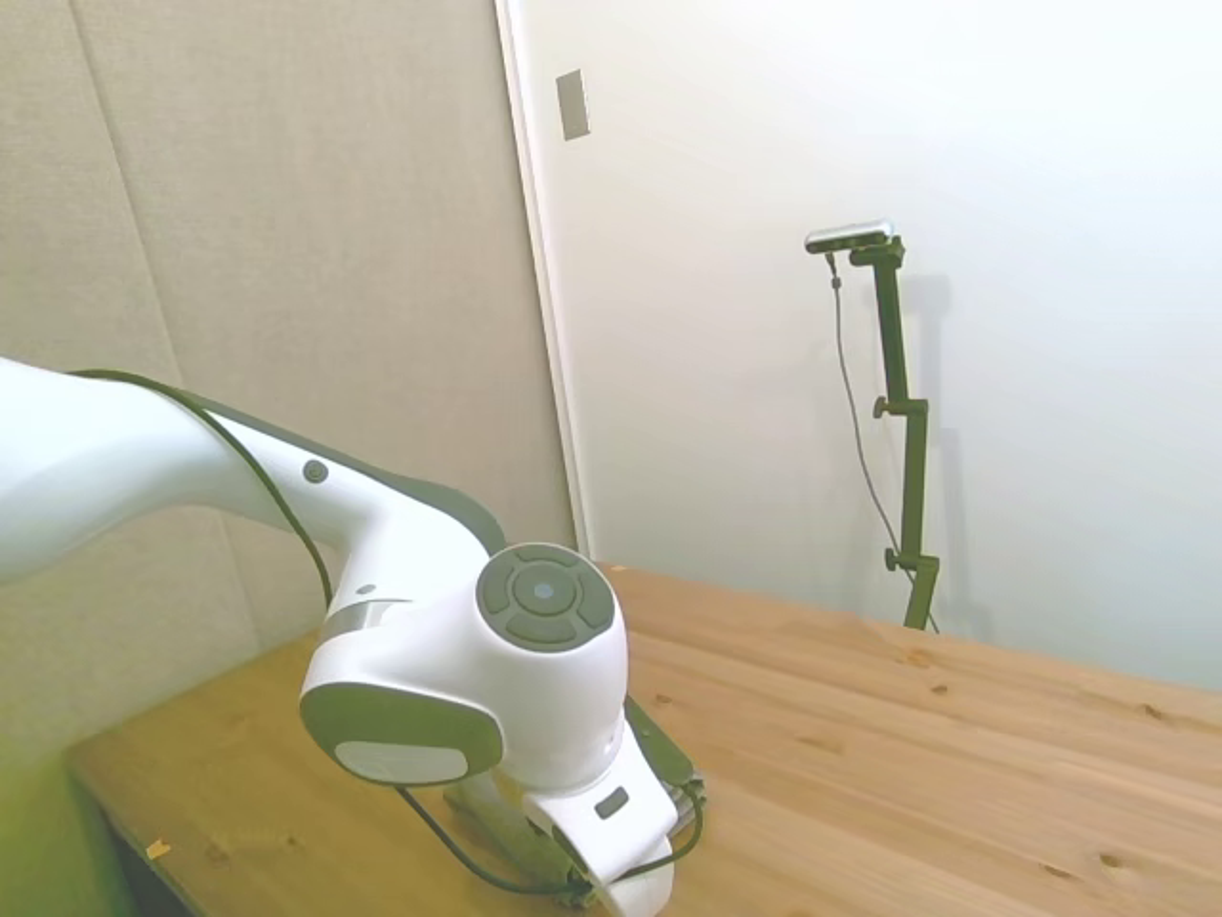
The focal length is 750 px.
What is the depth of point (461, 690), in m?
0.38
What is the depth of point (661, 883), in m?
0.46
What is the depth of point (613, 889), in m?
0.44
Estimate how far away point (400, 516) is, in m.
0.45
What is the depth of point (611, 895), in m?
0.44
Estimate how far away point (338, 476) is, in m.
0.44
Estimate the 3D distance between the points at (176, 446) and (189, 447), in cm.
0.8
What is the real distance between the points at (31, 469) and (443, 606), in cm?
18.5
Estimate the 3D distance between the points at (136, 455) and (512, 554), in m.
0.18
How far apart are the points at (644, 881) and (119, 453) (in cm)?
37.1
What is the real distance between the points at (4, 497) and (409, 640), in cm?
17.9
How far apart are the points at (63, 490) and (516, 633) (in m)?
0.20
